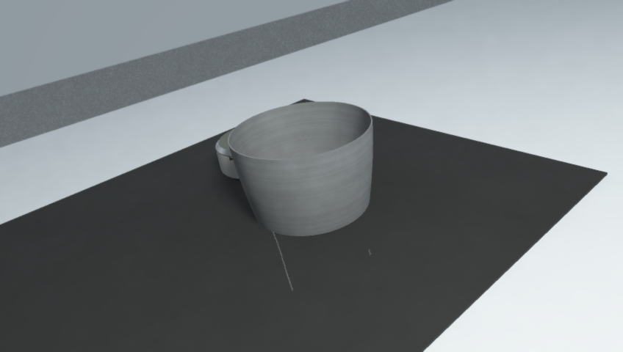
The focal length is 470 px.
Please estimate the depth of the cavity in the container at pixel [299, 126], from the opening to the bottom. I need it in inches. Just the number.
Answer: 2.7
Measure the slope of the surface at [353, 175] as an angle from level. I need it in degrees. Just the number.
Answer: 84
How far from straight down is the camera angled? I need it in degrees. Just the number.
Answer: 62
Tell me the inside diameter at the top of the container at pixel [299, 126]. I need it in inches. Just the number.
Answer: 4.8
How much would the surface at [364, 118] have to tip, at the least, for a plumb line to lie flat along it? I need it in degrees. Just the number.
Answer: 2
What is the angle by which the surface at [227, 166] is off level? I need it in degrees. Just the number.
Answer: 89
